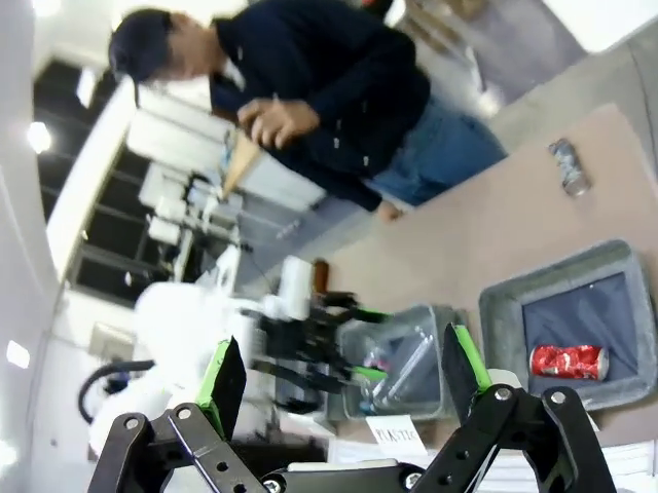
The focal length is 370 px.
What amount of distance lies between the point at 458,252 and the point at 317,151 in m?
0.432

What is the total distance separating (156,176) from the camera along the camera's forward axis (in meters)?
5.265

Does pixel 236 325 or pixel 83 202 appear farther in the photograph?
pixel 83 202

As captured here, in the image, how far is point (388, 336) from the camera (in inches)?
33.95

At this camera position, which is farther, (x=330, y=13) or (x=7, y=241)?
(x=7, y=241)

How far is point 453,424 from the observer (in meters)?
0.651

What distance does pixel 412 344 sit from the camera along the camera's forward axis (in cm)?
81.2

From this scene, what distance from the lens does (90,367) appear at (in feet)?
13.722

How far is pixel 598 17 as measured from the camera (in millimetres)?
566

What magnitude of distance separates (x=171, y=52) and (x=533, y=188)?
780 mm

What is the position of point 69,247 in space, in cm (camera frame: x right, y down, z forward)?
(-345.8, -7.9, 414.2)

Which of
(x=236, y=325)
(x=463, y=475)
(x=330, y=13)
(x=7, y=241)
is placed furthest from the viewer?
(x=7, y=241)

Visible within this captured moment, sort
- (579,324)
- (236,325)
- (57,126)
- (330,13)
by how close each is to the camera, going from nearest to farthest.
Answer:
(236,325)
(579,324)
(330,13)
(57,126)

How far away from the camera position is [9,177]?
6.167 ft

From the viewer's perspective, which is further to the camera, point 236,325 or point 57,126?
point 57,126

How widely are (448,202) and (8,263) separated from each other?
126.33 inches

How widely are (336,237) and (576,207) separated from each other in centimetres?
241.7

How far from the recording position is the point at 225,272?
7.182ft

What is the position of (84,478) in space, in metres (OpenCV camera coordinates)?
(-3.187, 2.940, 3.471)

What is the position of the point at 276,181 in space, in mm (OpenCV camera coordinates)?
(-434, -586, 3000)

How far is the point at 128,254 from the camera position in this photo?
5116mm

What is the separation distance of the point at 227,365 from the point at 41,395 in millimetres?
5358

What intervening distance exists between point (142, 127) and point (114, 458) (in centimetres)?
563.1
